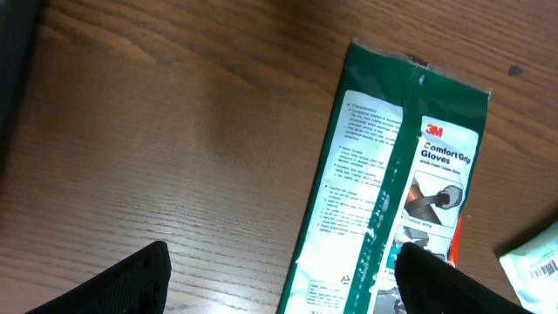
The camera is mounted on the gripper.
Operator: To center the gripper on the pack at (405, 126), go left or right?
a) left b) right
Robot: b) right
Operator: How far is it, along the gripper's heading, from the fingertips to the pack at (405, 126)?
a) 31 cm b) 15 cm
Robot: b) 15 cm
